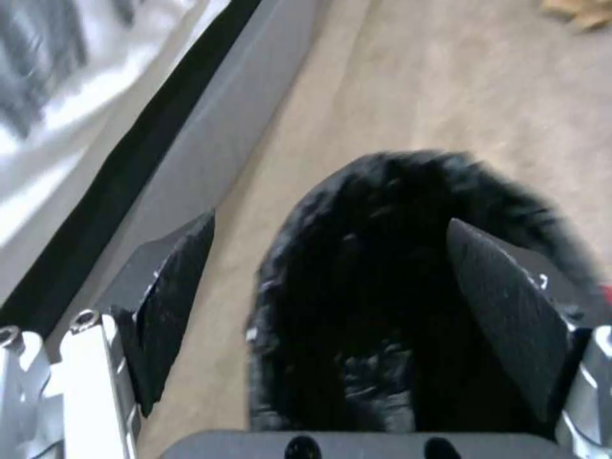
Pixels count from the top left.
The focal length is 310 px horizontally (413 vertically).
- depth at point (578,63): 716 millimetres
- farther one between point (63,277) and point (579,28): Point (579,28)
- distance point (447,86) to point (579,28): 359 millimetres
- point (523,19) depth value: 825 millimetres
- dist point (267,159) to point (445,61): 498 millimetres
